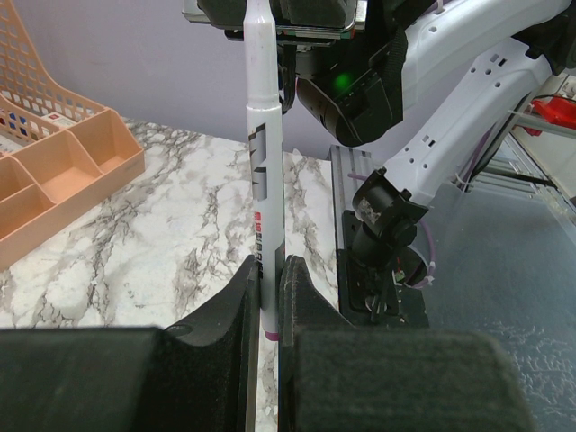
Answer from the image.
closer to viewer the surface at x=263, y=130 vs the surface at x=61, y=262 - the surface at x=263, y=130
range to the surface at x=456, y=209 - 28in
relative depth the surface at x=181, y=218 wrt the surface at x=100, y=256 - 3in
lens-to-surface at x=100, y=247 distance - 18in
lens-to-surface at x=526, y=287 distance - 23in
measured distance the surface at x=181, y=218 to the surface at x=100, y=247 - 5in
